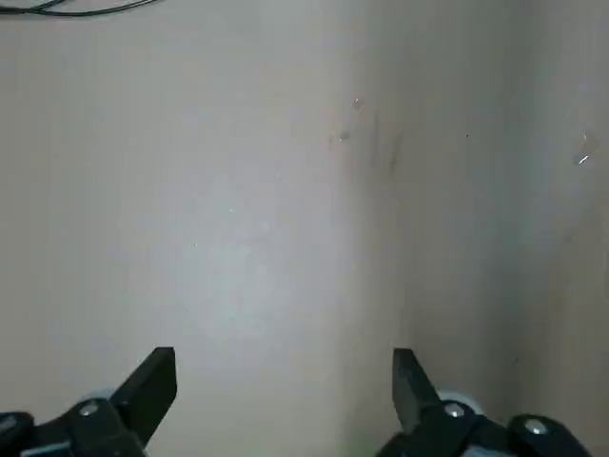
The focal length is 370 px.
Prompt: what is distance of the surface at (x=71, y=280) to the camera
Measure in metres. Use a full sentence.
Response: The surface at (x=71, y=280) has a depth from the camera of 0.621 m.

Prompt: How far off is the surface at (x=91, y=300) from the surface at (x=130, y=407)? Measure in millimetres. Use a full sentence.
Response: The Euclidean distance from the surface at (x=130, y=407) to the surface at (x=91, y=300) measures 608 mm.

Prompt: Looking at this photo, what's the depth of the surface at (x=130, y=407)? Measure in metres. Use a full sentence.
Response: The camera sees the surface at (x=130, y=407) at a depth of 0.110 m.

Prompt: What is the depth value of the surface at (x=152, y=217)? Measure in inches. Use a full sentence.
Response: The depth of the surface at (x=152, y=217) is 23.7 in.

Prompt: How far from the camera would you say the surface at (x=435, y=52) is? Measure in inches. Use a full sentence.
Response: Relative to the camera, the surface at (x=435, y=52) sits at a depth of 21.8 in.

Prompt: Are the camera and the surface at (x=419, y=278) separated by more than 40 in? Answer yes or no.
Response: No.

